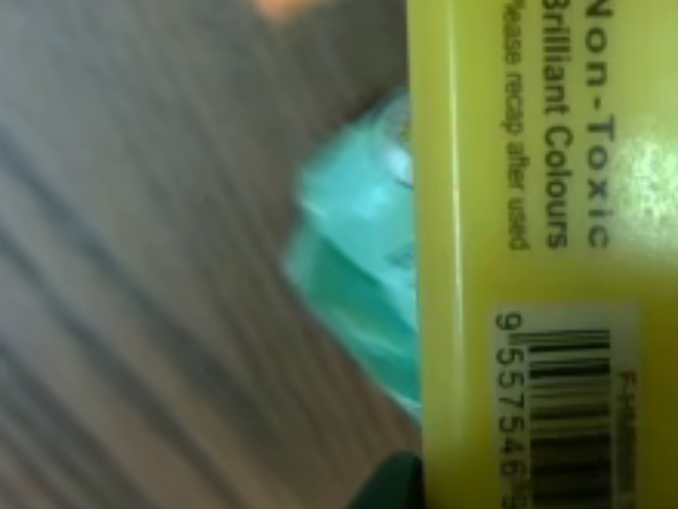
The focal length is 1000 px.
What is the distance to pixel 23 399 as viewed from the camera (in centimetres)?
17.3

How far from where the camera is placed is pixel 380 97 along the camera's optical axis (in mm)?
145

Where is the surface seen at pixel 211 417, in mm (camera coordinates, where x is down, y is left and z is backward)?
(25, 19, -171)

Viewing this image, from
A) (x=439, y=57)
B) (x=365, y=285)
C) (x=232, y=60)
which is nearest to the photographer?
(x=439, y=57)

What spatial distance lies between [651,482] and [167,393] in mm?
104

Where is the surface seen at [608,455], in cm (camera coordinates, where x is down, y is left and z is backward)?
(1.6, -2.1, -7.9)

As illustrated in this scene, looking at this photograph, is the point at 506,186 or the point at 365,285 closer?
the point at 506,186

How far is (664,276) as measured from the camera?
75 millimetres

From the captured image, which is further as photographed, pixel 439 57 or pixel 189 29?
pixel 189 29

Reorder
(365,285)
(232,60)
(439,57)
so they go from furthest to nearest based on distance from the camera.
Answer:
(232,60) → (365,285) → (439,57)

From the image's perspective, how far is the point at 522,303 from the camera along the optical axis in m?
0.08

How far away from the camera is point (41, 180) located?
15.8 cm

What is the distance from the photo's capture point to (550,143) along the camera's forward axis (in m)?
0.07

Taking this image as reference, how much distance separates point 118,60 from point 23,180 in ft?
0.08

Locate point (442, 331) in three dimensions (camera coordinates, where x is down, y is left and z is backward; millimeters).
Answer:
(6, -8, -80)

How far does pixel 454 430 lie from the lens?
8.1cm

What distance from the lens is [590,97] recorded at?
7.3cm

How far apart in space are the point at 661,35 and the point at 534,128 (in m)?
0.01

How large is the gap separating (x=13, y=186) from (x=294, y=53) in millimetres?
46

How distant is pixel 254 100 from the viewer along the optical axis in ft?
0.49
